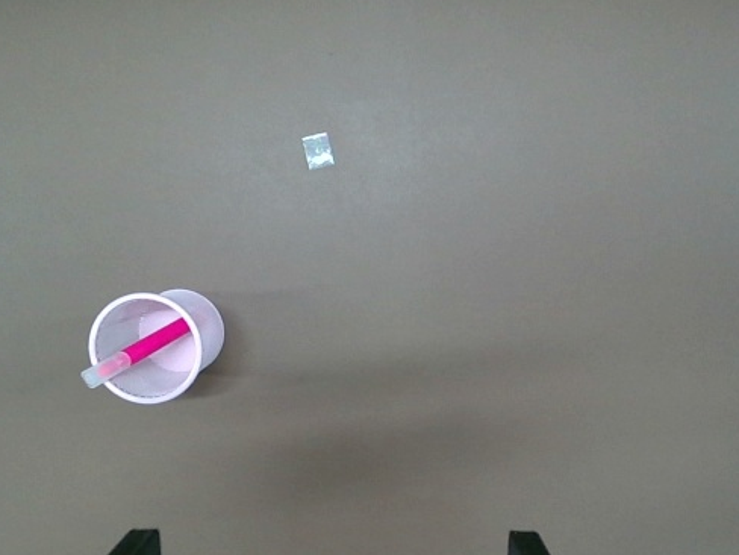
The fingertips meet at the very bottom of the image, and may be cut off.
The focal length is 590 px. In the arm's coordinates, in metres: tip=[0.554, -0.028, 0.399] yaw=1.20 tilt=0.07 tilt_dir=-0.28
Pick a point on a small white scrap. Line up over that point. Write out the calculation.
Small white scrap: at (317, 147)
Where the gripper would land: (360, 321)
Offset right in the image ≈ -0.035 m
Offset up in the image ≈ 0.162 m
Image right, in the arm's axes = (cos(yaw), sin(yaw)) = (cos(1.20), sin(1.20)) = (0.362, 0.932)
Image up, in the arm's axes = (-sin(yaw), cos(yaw)) = (-0.932, 0.362)
Move = offset right * image right + offset up * image up = -0.035 * (0.362, 0.932) + 0.162 * (-0.932, 0.362) = (-0.164, 0.026) m
Target = tip + move = (0.554, -0.028) + (-0.164, 0.026) = (0.390, -0.002) m
Length of the move = sqrt((-0.164)^2 + 0.026^2) = 0.166 m
Lined up before the move (within 0.02 m)? 0.166 >= 0.02, so no
